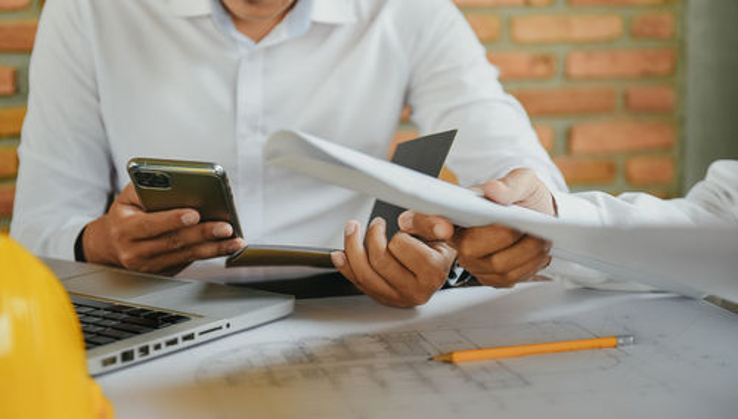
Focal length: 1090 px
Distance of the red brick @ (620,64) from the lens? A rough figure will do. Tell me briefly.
The depth of the red brick @ (620,64) is 200 cm.

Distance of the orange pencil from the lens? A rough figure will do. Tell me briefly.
The depth of the orange pencil is 89 cm.

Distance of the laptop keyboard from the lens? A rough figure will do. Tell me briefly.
The depth of the laptop keyboard is 92 cm.

